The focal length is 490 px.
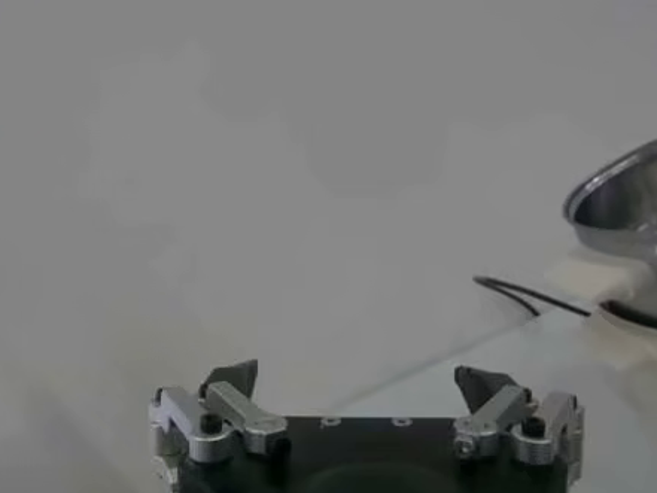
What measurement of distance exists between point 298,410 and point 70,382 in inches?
11.70

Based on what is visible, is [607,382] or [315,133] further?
[315,133]

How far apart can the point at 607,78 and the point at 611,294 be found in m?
0.446

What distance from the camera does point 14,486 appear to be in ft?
2.069

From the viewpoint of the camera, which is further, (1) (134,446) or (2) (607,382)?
(1) (134,446)

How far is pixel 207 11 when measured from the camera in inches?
22.54

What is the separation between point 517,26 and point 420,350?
439 millimetres

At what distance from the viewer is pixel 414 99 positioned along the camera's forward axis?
0.619 metres

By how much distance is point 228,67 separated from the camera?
0.585 meters

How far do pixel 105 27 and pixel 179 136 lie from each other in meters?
0.142

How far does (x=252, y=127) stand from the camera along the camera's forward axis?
23.57 inches

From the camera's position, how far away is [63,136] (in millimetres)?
571

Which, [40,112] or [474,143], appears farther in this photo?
[474,143]

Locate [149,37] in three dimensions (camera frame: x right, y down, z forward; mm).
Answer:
(-205, -239, 568)

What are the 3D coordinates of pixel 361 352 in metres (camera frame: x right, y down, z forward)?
(0.045, 0.144, 0.667)

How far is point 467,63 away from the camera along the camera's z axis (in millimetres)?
621

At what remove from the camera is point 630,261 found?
1.049ft

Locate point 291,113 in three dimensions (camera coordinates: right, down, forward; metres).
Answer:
(-0.045, -0.160, 0.603)

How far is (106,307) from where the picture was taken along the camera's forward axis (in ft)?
2.001

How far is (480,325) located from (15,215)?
0.611 meters

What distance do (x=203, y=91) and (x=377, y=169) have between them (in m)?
0.231
